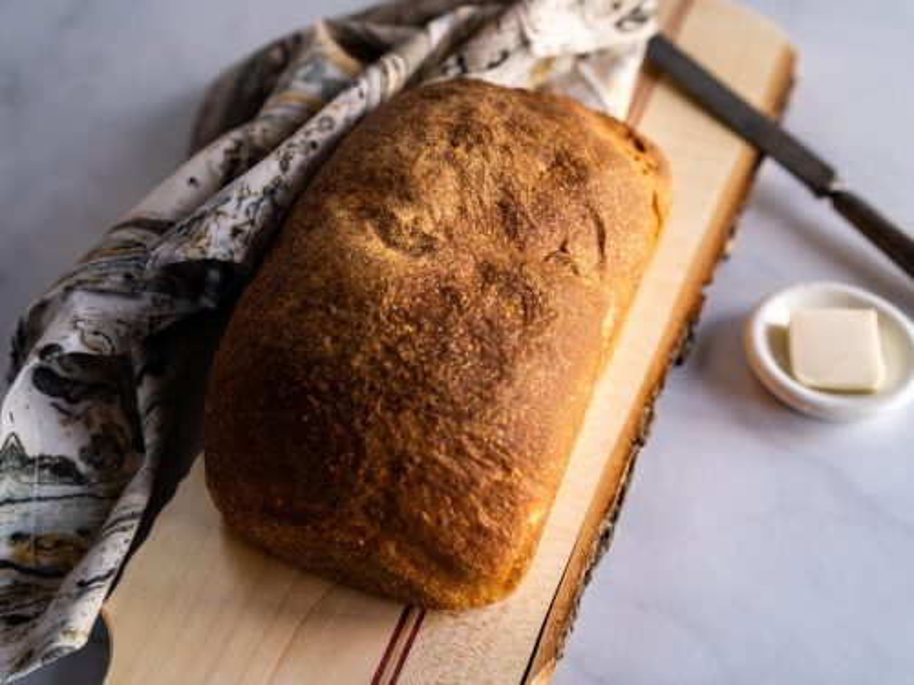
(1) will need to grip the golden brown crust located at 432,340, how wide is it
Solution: ~12.5 cm.
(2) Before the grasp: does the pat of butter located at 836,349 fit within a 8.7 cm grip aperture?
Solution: Yep.
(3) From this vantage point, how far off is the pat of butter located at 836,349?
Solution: ~65.5 cm.
